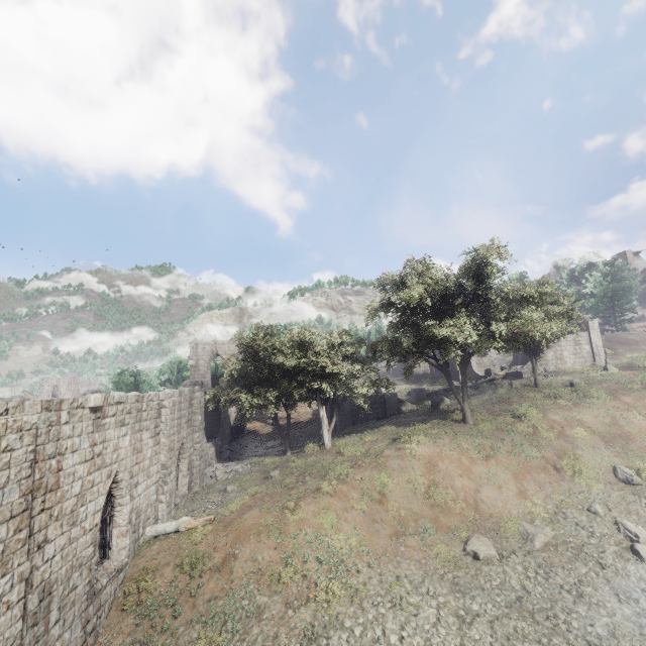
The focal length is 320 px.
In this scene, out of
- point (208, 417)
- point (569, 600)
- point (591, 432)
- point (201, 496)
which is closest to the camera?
point (569, 600)

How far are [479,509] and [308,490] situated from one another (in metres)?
8.33

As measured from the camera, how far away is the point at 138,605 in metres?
10.8

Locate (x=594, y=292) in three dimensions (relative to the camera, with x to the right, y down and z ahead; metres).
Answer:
(54.75, -6.22, 65.25)

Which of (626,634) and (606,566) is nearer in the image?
(626,634)

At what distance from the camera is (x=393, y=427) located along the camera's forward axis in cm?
2436

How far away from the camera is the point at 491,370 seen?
128ft

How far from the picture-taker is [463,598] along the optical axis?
439 inches

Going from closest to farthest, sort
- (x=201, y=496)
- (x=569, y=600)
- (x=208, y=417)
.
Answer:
(x=569, y=600) < (x=201, y=496) < (x=208, y=417)

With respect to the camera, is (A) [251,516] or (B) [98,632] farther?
(A) [251,516]

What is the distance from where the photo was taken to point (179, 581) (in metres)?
11.4

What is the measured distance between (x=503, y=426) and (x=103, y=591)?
2091 cm

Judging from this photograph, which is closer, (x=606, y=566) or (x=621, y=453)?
(x=606, y=566)

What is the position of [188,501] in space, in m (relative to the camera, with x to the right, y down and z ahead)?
(-7.58, 10.02, 18.17)

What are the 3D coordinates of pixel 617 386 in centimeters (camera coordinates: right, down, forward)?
(2296, 492, 2520)

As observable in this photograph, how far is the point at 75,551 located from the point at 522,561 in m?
15.5

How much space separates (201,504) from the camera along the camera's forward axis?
16984mm

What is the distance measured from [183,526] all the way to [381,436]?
534 inches

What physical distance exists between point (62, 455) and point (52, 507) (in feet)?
4.16

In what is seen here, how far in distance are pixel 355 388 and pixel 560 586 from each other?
1401 centimetres

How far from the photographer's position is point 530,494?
1619 centimetres

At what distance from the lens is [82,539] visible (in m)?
9.55

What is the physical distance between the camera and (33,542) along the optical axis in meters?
7.88
